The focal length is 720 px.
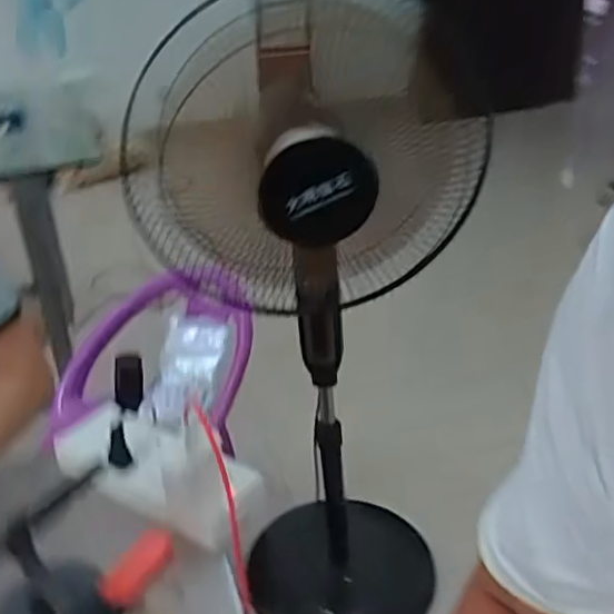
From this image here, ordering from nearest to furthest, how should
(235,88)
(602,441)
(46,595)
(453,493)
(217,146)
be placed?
(602,441)
(46,595)
(235,88)
(217,146)
(453,493)

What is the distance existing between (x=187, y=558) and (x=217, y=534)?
3.1cm

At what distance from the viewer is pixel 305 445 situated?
1.584 meters

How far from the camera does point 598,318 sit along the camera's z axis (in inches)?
11.28

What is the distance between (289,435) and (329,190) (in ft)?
2.783

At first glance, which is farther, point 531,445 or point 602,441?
point 531,445

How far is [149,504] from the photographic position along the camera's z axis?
1.937 feet

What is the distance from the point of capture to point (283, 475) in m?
1.579

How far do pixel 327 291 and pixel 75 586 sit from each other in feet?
1.858

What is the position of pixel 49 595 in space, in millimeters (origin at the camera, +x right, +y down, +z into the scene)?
(-191, 214, 521)

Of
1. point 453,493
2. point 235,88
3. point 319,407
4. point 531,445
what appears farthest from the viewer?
point 453,493

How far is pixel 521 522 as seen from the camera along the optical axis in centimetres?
34.0

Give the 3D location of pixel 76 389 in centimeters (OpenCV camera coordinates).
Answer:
(-47.4, 17.0, 145.8)

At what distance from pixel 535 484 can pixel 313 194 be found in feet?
1.739

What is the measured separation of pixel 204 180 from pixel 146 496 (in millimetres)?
489

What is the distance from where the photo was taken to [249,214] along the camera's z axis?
1.090 meters

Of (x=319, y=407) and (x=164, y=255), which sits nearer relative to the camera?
(x=164, y=255)

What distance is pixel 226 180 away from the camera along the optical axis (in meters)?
0.991

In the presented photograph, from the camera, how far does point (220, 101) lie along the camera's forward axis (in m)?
0.808

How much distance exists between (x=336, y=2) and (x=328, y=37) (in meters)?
0.080

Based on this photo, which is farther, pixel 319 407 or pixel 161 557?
pixel 319 407

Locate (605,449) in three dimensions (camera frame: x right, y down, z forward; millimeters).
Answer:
(115, 55, 283)

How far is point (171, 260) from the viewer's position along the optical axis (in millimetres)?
927
